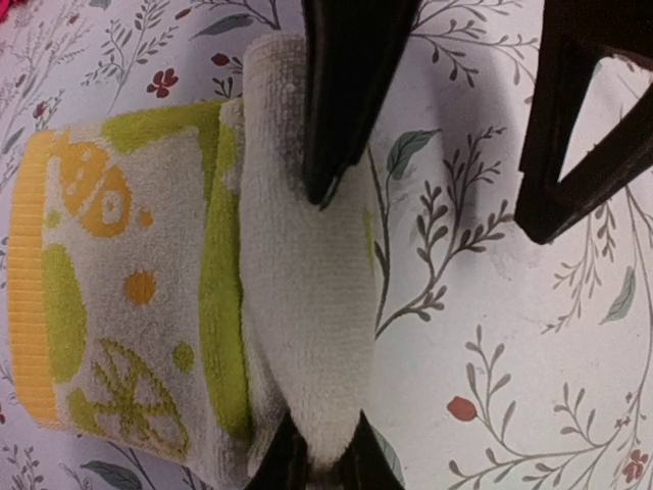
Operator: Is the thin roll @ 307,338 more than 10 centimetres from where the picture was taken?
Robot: no
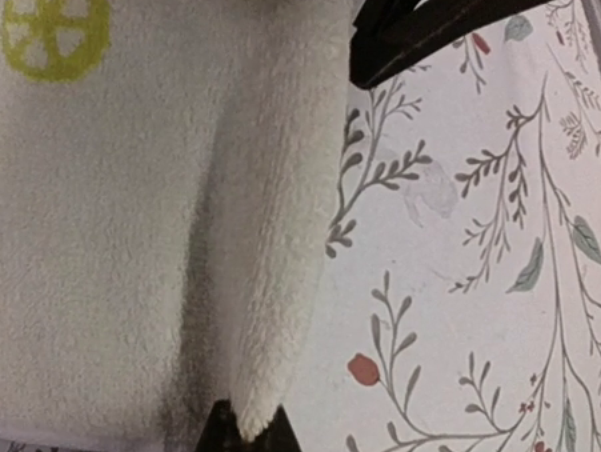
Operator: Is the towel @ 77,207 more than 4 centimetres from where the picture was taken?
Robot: yes
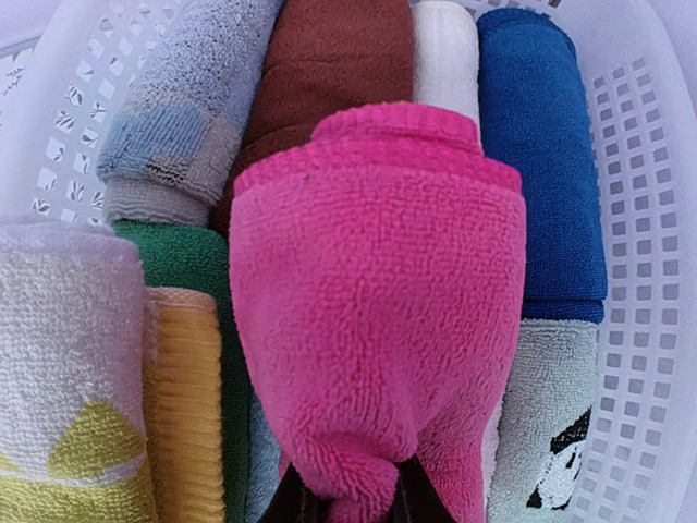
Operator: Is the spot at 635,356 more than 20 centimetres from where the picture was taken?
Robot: no
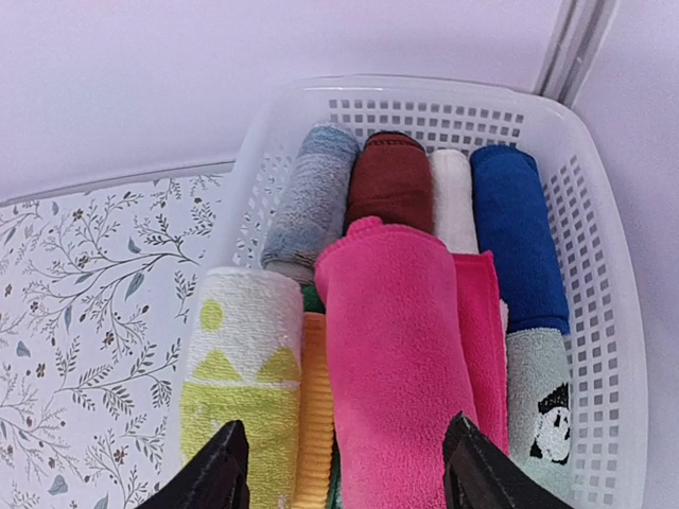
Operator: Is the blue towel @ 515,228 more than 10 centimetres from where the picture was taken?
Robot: yes
